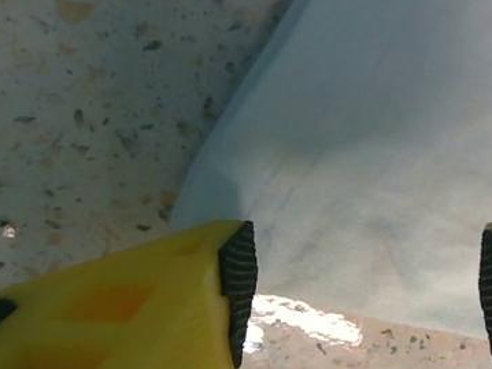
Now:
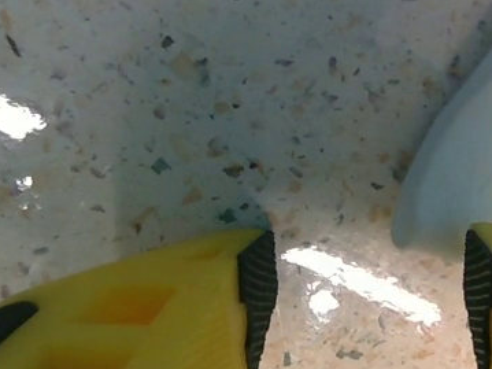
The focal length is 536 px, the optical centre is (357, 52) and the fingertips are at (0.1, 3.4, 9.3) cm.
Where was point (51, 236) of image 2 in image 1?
out of view
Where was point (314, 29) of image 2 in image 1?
[54, 85]
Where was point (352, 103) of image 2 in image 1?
[105, 151]
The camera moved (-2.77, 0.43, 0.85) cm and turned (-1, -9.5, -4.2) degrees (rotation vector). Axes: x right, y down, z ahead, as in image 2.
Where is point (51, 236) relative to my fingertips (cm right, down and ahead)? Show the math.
Match in image 1: out of view, so can't triangulate
Depth by eye ≈ 8.4 cm
Right of the camera = (x − centre x) × depth ÷ focal length = (51 − 357) × 8.4 ÷ 536 = -4.8 cm
Down from the camera = (y − centre y) × depth ÷ focal length = (236 − 52) × 8.4 ÷ 536 = 2.9 cm
From the fingertips = (right, down, depth) − fingertips = (-4.8, 2.9, 8.4) − (0.1, 3.4, 9.3) = (-4.9, -0.5, -0.9) cm
Would closing now pinch that exact spot? maybe
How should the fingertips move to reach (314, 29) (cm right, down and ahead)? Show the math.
Match in image 1: (54, 85)
Lens distortion: small
Without the rotation = (54, 85) rotated by (1, 9.5, 4.2) degrees = (161, 56)
Shift in x = 161 − 314 = -153 px
Pixels from centre = 161 − 357 = -196 px
Depth = (focal length × move right − pixels from centre × move ahead) ÷ shift = (536 × (-2.77) − (-196) × 0.85) ÷ (-153) = (-1484.72 − (-166.6)) ÷ (-153) = -1318.12 ÷ (-153) = 8.6 cm
Right of the camera = (x − centre x) × depth ÷ focal length = (314 − 357) × 8.6 ÷ 536 = -0.7 cm
Down from the camera = (y − centre y) × depth ÷ focal length = (29 − 52) × 8.6 ÷ 536 = -0.4 cm
From the fingertips = (right, down, depth) − fingertips = (-0.7, -0.4, 8.6) − (0.1, 3.4, 9.3) = (-0.8, -3.8, -0.7) cm
Would closing now pinch that exact spot? no
